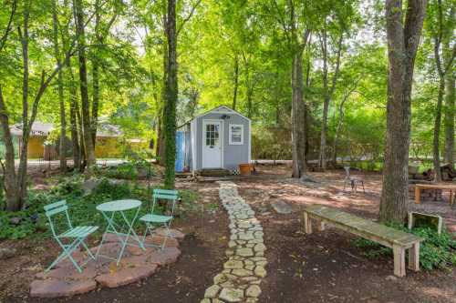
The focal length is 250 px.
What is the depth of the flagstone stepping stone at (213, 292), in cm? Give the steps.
Opposite edges: (216, 284), (206, 297)
Actual span ≈ 18.0 cm
Span in the image = √((216 - 206)² + (297 - 284)²) = 16 px
Distance = focal length · actual span / span in the image = 250 · 18.0 / 16 = 281.2 cm
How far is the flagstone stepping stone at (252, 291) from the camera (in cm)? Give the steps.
Opposite edges: (245, 291), (261, 291)
Actual span ≈ 16.6 cm
Span in the image = 261 - 245 = 16 px
Distance = focal length · actual span / span in the image = 250 · 16.6 / 16 = 259.4 cm
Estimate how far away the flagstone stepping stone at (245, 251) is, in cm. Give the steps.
Opposite edges: (236, 252), (253, 252)
Actual span ≈ 25.4 cm
Span in the image = 253 - 236 = 17 px
Distance = focal length · actual span / span in the image = 250 · 25.4 / 17 = 373.5 cm
